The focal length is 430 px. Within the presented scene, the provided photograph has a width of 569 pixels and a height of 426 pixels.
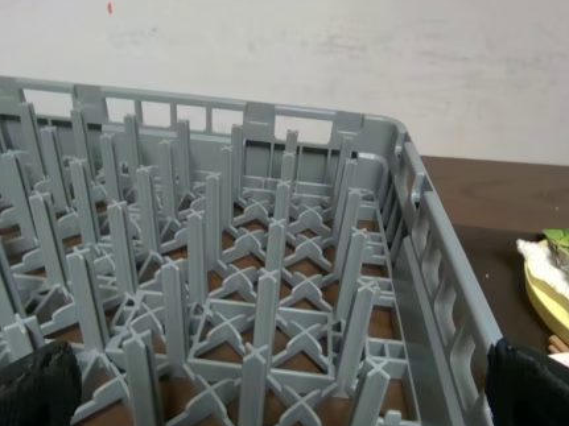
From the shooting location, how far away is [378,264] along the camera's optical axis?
0.393 m

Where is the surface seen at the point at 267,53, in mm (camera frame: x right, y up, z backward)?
(-22, 206, -552)

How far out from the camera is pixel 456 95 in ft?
1.922

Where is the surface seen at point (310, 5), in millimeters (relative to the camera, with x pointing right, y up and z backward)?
(32, 254, -524)

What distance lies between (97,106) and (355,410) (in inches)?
16.33

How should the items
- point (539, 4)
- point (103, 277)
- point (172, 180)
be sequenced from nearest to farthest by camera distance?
point (103, 277) → point (172, 180) → point (539, 4)

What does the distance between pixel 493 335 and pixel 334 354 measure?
113mm

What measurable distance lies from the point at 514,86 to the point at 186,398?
56.7 cm

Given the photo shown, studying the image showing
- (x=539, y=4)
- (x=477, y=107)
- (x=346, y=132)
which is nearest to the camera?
(x=346, y=132)

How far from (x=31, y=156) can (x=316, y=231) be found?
310 millimetres

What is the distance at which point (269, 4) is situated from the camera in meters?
0.522

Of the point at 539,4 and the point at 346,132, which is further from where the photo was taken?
the point at 539,4

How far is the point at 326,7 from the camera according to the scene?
1.723ft

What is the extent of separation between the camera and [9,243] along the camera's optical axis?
1.182ft

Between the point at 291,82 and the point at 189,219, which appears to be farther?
the point at 291,82

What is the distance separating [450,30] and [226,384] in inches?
19.82

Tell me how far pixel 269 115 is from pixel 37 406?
401 millimetres

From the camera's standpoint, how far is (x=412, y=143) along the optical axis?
391mm

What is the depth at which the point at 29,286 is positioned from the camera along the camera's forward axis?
31.8cm

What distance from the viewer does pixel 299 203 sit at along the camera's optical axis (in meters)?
0.467

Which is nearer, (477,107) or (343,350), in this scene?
(343,350)

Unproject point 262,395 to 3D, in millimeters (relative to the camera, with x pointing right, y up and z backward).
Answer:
(-10, -84, -197)

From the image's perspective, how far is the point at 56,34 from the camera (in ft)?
1.756
